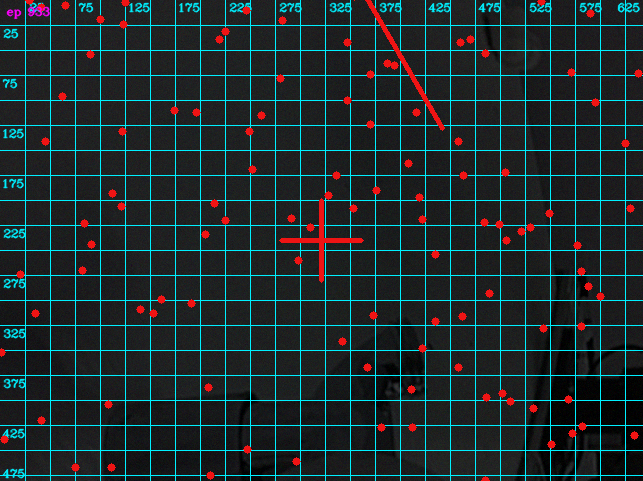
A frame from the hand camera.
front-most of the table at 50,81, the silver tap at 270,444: The silver tap.
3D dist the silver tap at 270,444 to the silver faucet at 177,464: 0.023 metres.
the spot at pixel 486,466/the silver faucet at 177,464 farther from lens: The spot at pixel 486,466.
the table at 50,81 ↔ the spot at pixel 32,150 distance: 0.019 metres.
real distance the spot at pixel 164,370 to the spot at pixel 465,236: 0.299 metres.
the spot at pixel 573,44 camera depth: 0.643 metres.
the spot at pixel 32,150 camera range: 0.151 metres.
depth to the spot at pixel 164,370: 0.188 metres.
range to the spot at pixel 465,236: 0.448 metres.
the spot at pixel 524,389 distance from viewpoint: 0.586 metres.
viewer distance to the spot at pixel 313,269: 0.267 metres.
